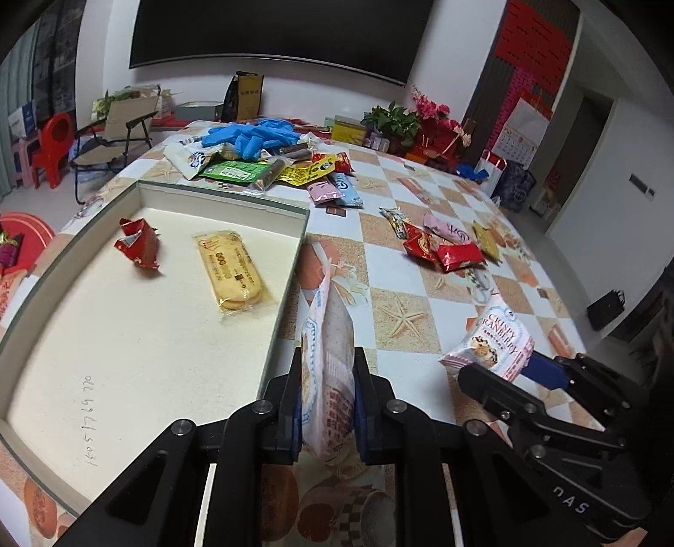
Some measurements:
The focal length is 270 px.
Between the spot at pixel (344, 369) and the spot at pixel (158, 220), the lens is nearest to the spot at pixel (344, 369).
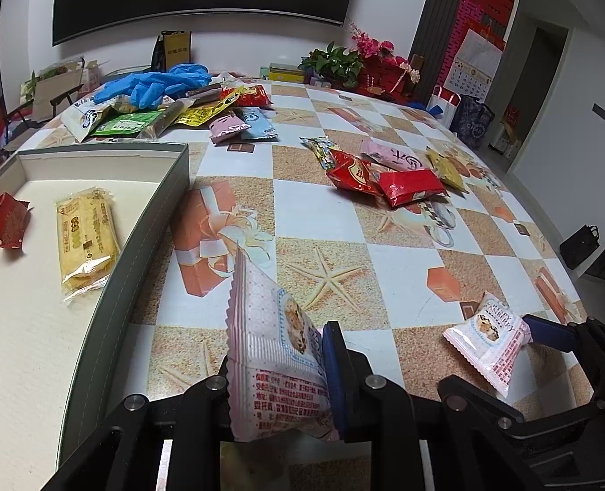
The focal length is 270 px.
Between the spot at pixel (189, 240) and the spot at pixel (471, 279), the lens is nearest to the spot at pixel (189, 240).
